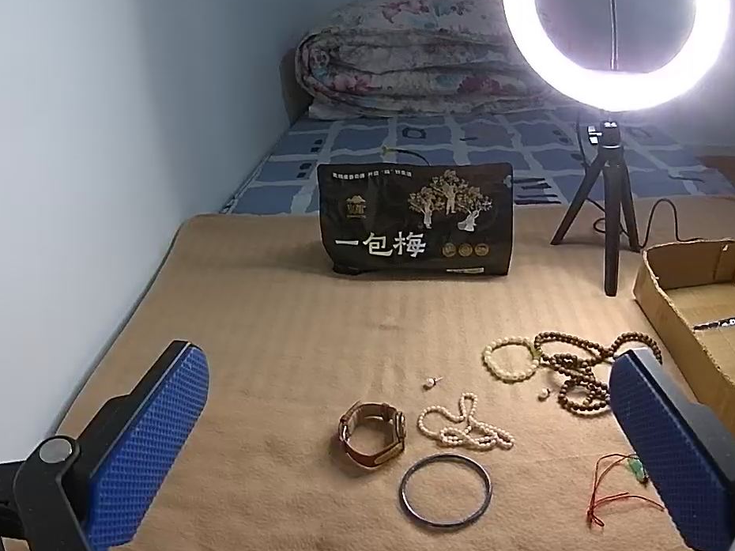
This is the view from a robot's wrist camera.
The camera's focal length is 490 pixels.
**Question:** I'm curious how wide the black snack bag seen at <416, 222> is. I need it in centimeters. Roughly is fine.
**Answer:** roughly 14 cm

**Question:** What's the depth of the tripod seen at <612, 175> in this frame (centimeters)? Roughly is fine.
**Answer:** The tripod seen at <612, 175> sits about 55 cm away.

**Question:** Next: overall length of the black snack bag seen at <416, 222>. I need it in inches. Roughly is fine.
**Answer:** Somewhere around 9 in.

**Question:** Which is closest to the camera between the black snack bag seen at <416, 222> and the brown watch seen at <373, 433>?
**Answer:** That would be the brown watch.

